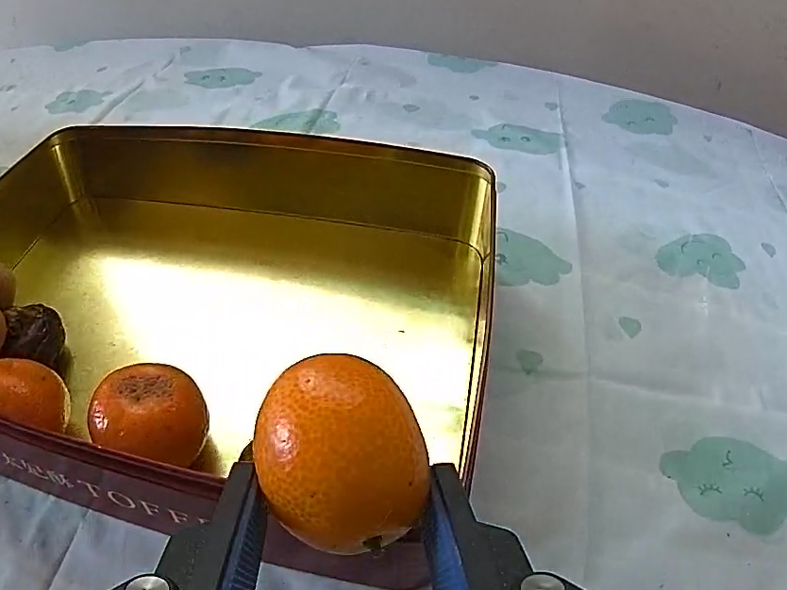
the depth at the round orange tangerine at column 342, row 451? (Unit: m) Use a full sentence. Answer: Along the camera's viewing axis, the round orange tangerine at column 342, row 451 is 0.101 m out.
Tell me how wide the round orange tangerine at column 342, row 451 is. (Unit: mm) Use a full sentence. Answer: From the image, the width of the round orange tangerine at column 342, row 451 is estimated at 32 mm.
